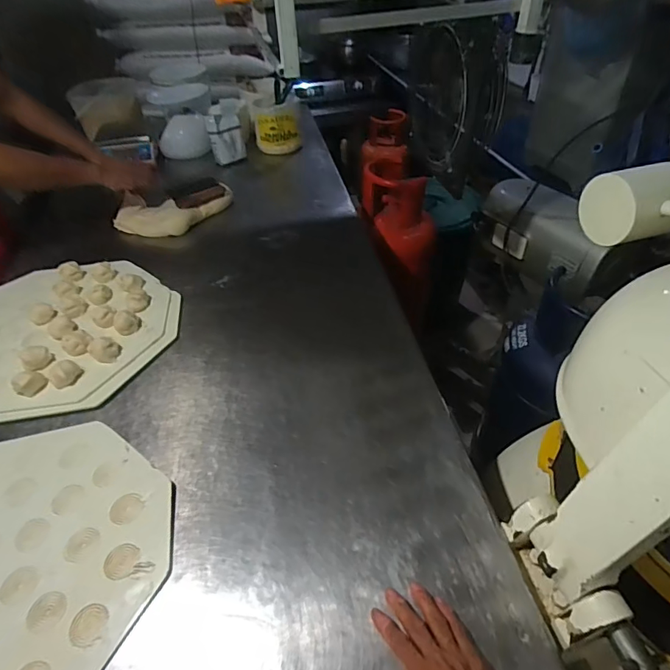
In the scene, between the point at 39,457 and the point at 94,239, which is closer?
the point at 39,457

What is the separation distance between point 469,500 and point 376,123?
2241 mm

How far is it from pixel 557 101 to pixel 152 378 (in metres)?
1.45

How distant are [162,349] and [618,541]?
2.391 feet

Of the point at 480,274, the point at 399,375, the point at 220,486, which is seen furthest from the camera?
the point at 480,274

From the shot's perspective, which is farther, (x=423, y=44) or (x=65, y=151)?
(x=65, y=151)

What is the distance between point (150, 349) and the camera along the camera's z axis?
0.82 meters

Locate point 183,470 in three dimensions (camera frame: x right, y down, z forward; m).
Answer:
(-0.224, 0.199, 0.667)

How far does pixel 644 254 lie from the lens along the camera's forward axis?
1.37 m

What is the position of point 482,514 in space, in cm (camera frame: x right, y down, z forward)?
(19.5, 23.8, 59.9)

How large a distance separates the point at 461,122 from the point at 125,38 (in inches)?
64.33

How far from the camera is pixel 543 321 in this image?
3.273ft

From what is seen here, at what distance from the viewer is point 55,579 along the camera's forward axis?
55.4 centimetres

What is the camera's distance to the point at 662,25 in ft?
3.35

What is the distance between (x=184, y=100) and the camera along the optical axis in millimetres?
1389

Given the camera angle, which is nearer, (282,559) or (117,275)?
(282,559)

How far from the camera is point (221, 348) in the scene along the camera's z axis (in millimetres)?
841

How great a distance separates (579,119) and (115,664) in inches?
67.12

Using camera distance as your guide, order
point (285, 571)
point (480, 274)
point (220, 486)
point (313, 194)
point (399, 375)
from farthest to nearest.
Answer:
point (480, 274) → point (313, 194) → point (399, 375) → point (220, 486) → point (285, 571)

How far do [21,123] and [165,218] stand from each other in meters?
0.49

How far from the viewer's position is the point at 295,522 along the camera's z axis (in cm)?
60.6

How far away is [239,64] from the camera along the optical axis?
1.71 meters

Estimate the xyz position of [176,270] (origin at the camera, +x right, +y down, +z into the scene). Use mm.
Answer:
(-347, -141, 993)
